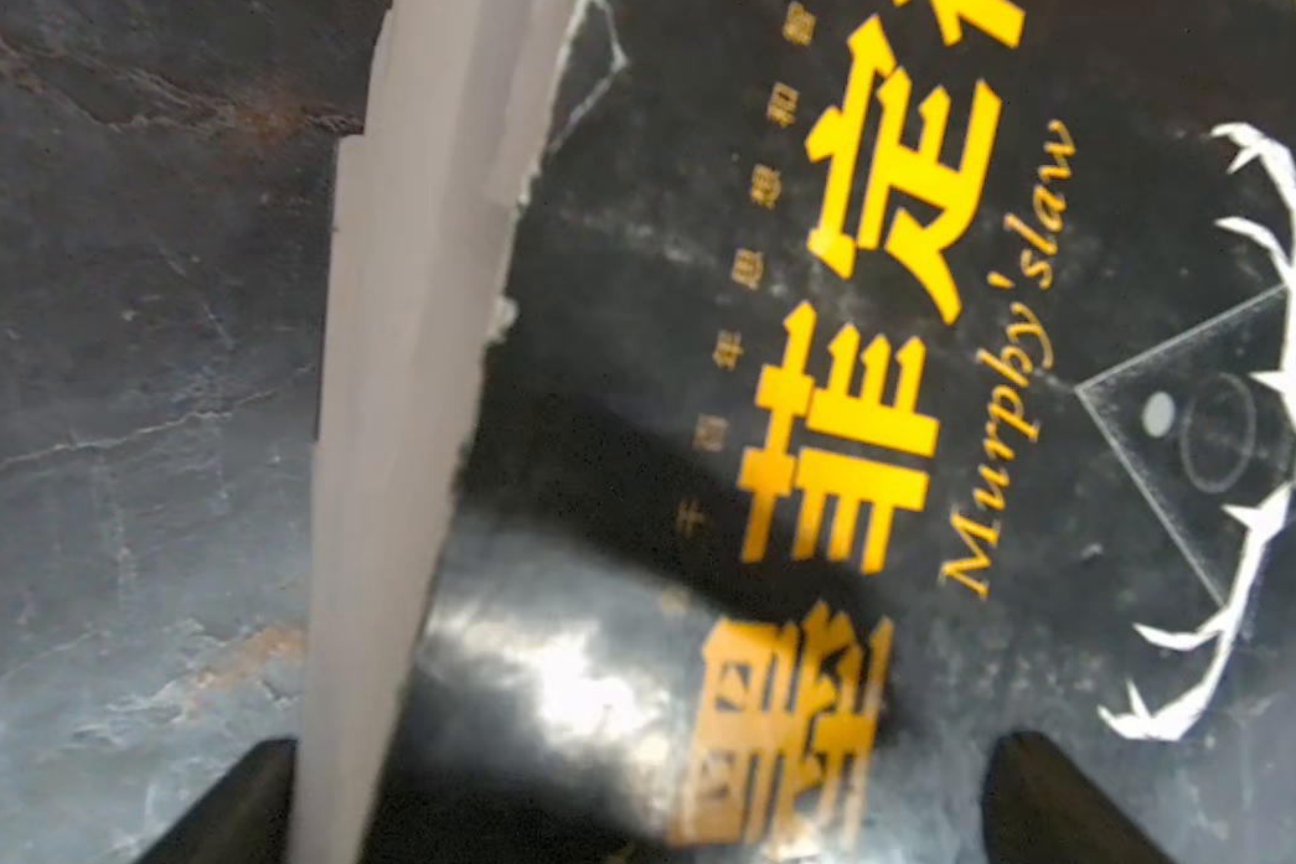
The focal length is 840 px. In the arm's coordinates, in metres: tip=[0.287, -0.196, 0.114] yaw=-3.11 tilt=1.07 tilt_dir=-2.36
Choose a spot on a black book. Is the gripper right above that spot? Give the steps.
Black book: pixel (924, 238)
Spot straight below the gripper: (630, 796)
Offset right in the image ≈ 0.011 m
Offset up in the image ≈ 0.057 m
Image right, in the arm's axes = (cos(yaw), sin(yaw)) = (cos(-3.11), sin(-3.11)) = (-1.000, -0.032)
Image up, in the arm's axes = (-sin(yaw), cos(yaw)) = (0.032, -1.000)
Move = offset right * image right + offset up * image up = 0.011 * (-1.000, -0.032) + 0.057 * (0.032, -1.000) = (-0.009, -0.057) m
New position = tip + move = (0.287, -0.196) + (-0.009, -0.057) = (0.278, -0.253) m
Distance to move = sqrt((-0.009)^2 + (-0.057)^2) = 0.058 m
Lined up (within 0.02 m)? 0.058 >= 0.02, so no
